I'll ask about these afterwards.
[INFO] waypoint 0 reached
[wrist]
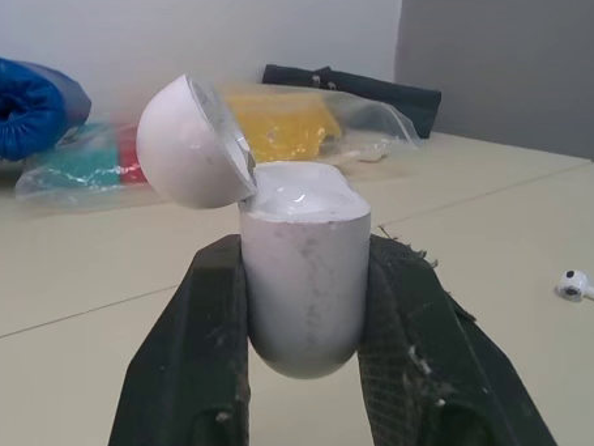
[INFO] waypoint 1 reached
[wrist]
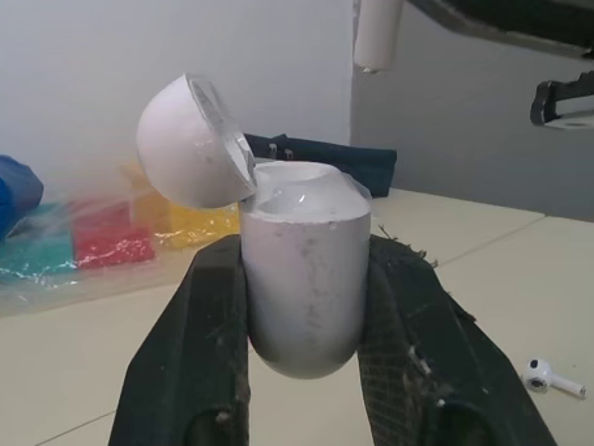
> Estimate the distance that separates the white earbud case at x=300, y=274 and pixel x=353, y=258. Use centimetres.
0.8 centimetres
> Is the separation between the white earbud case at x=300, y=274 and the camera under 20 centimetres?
Yep
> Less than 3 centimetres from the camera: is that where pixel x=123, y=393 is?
Nope
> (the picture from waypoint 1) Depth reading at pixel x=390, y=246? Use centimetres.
8.5 centimetres
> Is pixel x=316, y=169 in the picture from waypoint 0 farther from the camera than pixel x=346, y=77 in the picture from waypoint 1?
Nope
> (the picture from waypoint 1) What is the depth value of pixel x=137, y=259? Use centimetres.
43.8 centimetres
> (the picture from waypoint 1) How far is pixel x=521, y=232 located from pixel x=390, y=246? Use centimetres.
53.5 centimetres
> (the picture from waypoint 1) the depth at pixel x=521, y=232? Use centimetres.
56.8 centimetres
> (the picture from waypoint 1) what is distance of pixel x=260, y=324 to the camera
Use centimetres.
8.0 centimetres
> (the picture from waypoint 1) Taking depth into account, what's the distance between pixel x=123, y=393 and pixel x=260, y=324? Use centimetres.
2.5 centimetres
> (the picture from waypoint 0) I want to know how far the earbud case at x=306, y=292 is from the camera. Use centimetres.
7.5 centimetres
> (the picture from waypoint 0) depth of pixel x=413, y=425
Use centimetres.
6.3 centimetres
